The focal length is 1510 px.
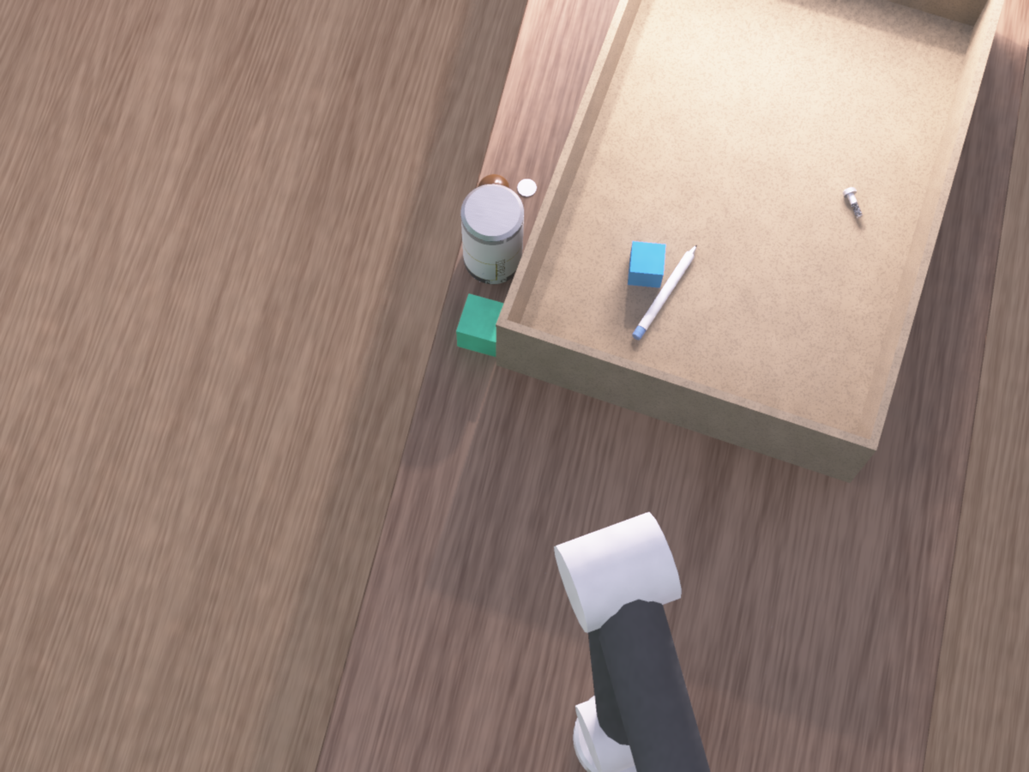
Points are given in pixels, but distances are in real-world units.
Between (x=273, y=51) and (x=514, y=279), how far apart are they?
1394mm

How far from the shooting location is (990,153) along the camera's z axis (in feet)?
5.72

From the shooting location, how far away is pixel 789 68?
5.824 ft

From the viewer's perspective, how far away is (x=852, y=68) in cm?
177.6

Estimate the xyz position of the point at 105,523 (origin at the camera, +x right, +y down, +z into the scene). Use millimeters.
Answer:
(-670, 226, 2483)

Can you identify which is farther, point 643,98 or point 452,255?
point 452,255

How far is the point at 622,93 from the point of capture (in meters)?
1.76

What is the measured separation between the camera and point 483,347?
1.64 m

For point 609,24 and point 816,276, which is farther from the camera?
point 609,24

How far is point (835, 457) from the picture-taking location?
155.6 centimetres

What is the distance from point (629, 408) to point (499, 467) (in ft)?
0.51

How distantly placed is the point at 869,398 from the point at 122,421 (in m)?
1.39

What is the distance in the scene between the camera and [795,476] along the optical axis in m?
1.61

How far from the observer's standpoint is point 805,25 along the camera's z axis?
70.65 inches

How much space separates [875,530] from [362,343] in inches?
47.46

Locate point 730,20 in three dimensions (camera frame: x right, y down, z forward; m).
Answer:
(0.256, -0.434, 1.796)

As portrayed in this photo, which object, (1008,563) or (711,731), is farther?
(1008,563)

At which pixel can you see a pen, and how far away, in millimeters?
(664, 293), 1668 millimeters

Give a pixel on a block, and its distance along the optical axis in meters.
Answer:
(646, 264), 1.651 meters
